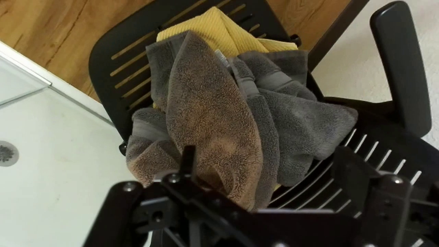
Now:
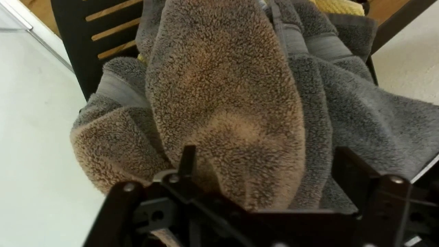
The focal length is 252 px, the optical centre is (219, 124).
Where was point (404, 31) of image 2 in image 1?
[350, 29]
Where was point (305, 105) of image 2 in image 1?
[260, 124]
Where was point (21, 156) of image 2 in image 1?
[59, 187]
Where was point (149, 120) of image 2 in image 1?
[172, 147]
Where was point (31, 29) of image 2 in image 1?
[51, 84]
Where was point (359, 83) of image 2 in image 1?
[293, 102]
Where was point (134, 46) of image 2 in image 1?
[149, 99]
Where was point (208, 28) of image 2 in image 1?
[198, 91]
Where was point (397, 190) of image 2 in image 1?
on the gripper
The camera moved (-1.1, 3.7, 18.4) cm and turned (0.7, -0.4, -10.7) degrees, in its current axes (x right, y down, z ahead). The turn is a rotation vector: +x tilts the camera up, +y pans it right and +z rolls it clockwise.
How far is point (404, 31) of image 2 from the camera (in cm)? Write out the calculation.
In image 1: (350, 29)
Lens distortion: small
With the camera's turn undone = (350, 29) rotated by (-0.7, 0.4, 10.7) degrees = (367, 58)
Parallax in x = 367 - 404 = -37 px
Pixels from centre = 367 - 219 = 148 px
Depth = (focal length · move right - pixels from centre · move ahead) / parallax = (252 · (-1.1) - 148 · 18.4) / (-37) = (-277.2 - 2723.2) / (-37) = -3000.4 / (-37) = 81.1 cm
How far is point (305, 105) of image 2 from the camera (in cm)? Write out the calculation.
In image 1: (260, 124)
Lens distortion: small
With the camera's turn undone = (260, 124) rotated by (-0.7, 0.4, 10.7) degrees = (261, 135)
Parallax in x = 261 - 305 = -44 px
Pixels from centre = 261 - 219 = 42 px
Depth = (focal length · move right - pixels from centre · move ahead) / parallax = (252 · (-1.1) - 42 · 18.4) / (-44) = (-277.2 - 772.8) / (-44) = -1050 / (-44) = 23.9 cm
